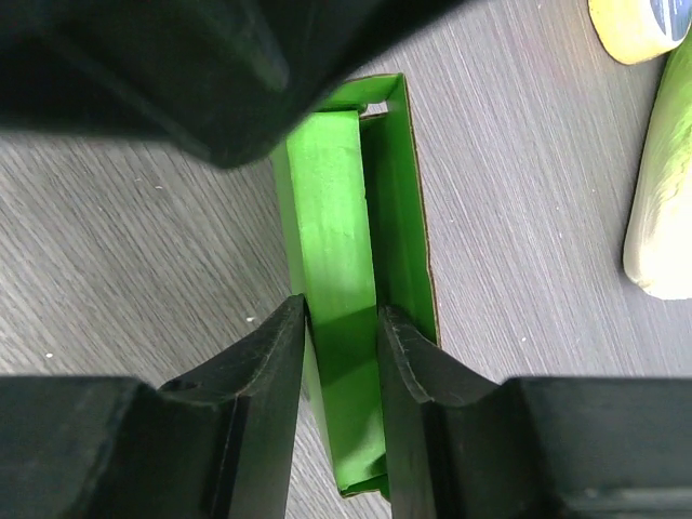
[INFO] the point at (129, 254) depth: 16.9 cm
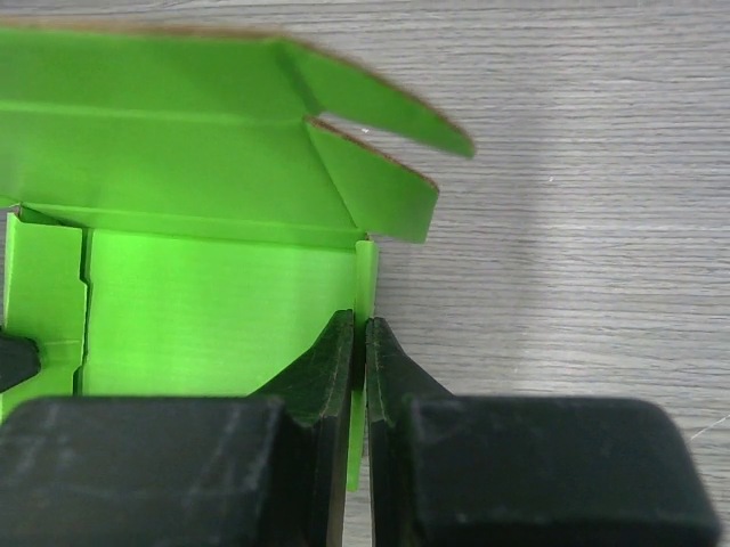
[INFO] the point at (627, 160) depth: 15.7 cm
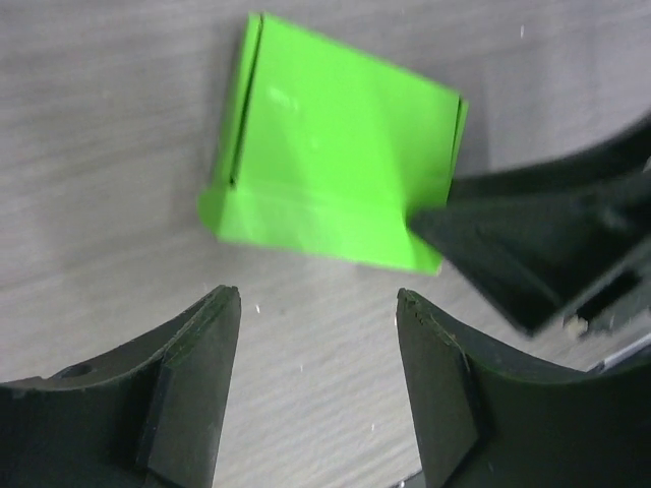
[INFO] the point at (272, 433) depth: 24.8 cm
